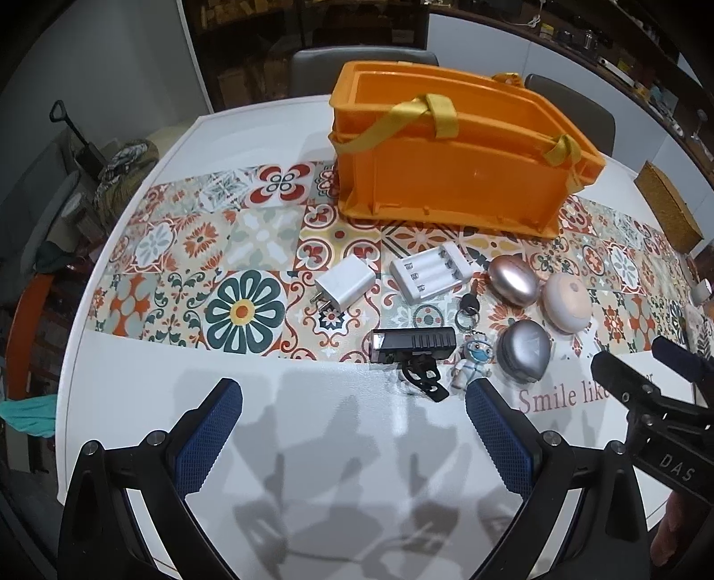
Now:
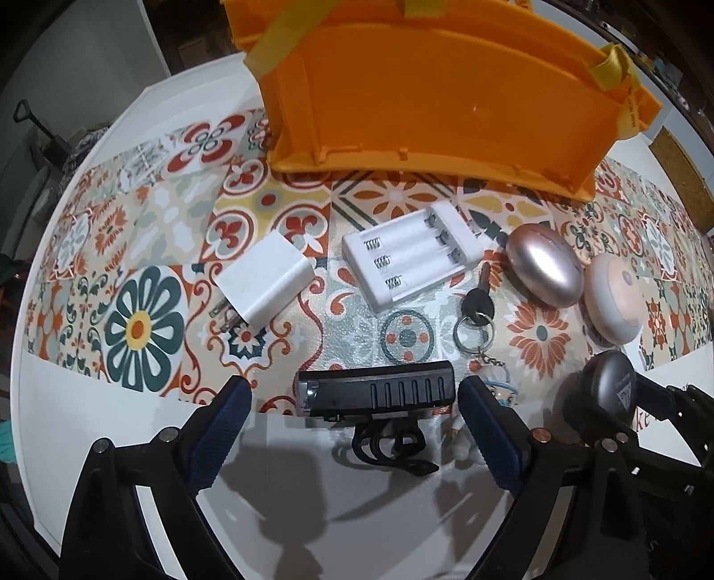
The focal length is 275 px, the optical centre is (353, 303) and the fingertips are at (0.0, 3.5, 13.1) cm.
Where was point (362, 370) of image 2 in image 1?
[407, 329]
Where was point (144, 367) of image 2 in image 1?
[248, 337]
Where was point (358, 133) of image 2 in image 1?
[399, 196]
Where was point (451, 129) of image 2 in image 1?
[457, 196]
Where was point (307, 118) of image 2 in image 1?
[370, 186]
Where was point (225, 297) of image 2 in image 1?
[321, 292]
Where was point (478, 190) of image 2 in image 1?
[473, 234]
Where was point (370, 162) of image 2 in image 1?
[406, 215]
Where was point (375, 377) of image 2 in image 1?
[414, 332]
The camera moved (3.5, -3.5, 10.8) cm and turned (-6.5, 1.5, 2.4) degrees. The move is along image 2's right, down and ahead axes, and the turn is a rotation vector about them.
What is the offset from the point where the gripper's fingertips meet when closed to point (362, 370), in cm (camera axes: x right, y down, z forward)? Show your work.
Same point in image 1: (407, 329)
Lens distortion: small
With the camera's turn undone = (407, 329) rotated by (6.5, -1.5, -2.4) degrees = (400, 296)
Parallax in y = 296 - 370 = -74 px
Pixels from centre = 296 - 303 = -7 px
Depth = (focal length · move down - pixels from centre · move ahead) / parallax = (275 · (-3.5) - (-7) · 10.8) / (-74) = (-962.5 - (-75.6)) / (-74) = -886.9 / (-74) = 12.0 cm
Right of the camera = (x - centre x) · depth / focal length = (362 - 353) · 12.0 / 275 = 0.4 cm
Down from the camera = (y - centre y) · depth / focal length = (370 - 303) · 12.0 / 275 = 2.9 cm
Offset = (right, down, depth) - fingertips = (0.4, 2.9, 12.0) - (0.0, 3.5, 13.1) = (0.4, -0.6, -1.1) cm
Between the fingers? yes
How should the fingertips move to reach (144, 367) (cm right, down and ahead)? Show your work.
Same point in image 1: (248, 337)
Lens distortion: too large to triangulate
Estimated depth ≈ 14.4 cm
Right of the camera ≈ -14.3 cm
Down from the camera ≈ 4.4 cm
Offset = (right, down, depth) - fingertips = (-14.3, 4.4, 14.4) - (0.0, 3.5, 13.1) = (-14.3, 0.9, 1.3) cm
Between the fingers? no
